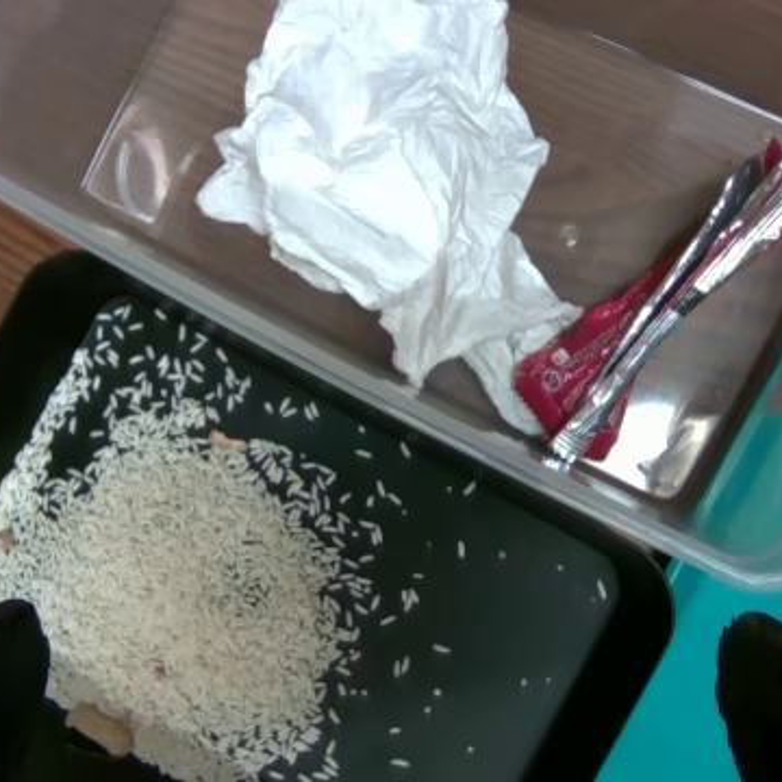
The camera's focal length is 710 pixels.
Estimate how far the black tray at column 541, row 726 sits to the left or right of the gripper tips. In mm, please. Estimate: 61 millimeters to the right.
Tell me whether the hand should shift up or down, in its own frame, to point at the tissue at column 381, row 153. Move the gripper up.
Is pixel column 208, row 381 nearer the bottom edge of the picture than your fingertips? No.
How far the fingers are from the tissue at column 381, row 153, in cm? 21.4 centimeters from the fingertips.
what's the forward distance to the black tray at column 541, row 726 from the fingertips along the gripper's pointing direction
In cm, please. 12.0 centimeters along the approach axis.
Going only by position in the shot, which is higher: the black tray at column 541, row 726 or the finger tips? The finger tips are higher in the shot.
